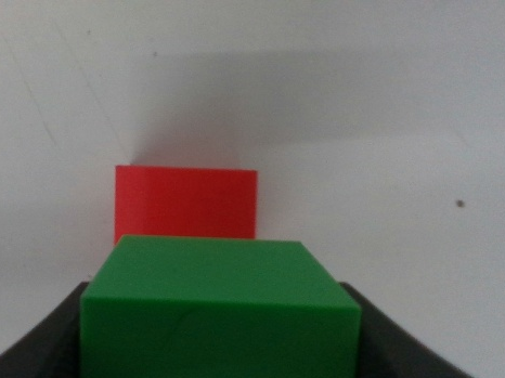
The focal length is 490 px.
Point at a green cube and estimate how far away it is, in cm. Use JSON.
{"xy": [216, 313], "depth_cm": 9.3}
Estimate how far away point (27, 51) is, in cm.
21.2
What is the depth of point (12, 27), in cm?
21.1
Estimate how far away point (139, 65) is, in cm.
21.3
